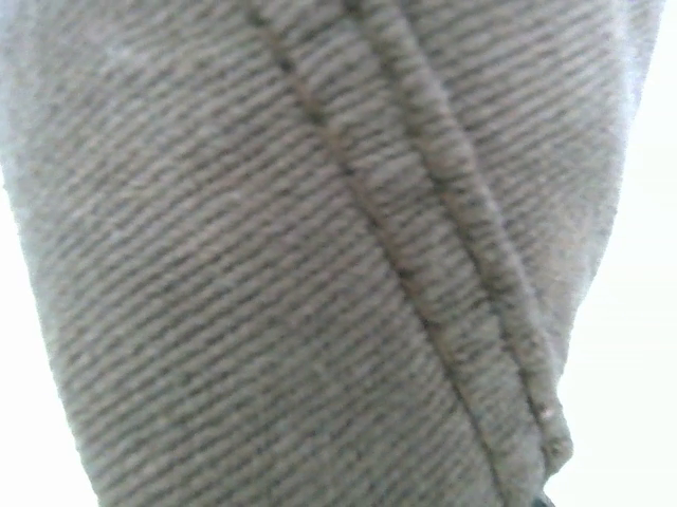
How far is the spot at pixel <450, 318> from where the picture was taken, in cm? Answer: The distance between the lens and the spot at pixel <450, 318> is 7.2 centimeters.
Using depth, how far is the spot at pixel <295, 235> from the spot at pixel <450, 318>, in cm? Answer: The segment joining the spot at pixel <295, 235> and the spot at pixel <450, 318> has a length of 3.0 centimeters.
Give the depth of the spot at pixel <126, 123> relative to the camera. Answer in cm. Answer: In this image, the depth of the spot at pixel <126, 123> is roughly 6.2 centimeters.
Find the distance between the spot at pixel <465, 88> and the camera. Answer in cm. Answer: From the lens, the spot at pixel <465, 88> is about 6.8 centimeters away.
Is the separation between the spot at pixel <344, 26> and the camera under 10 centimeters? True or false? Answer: True
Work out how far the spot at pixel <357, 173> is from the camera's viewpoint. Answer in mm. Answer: Looking through the camera, the spot at pixel <357, 173> is about 68 millimeters away.
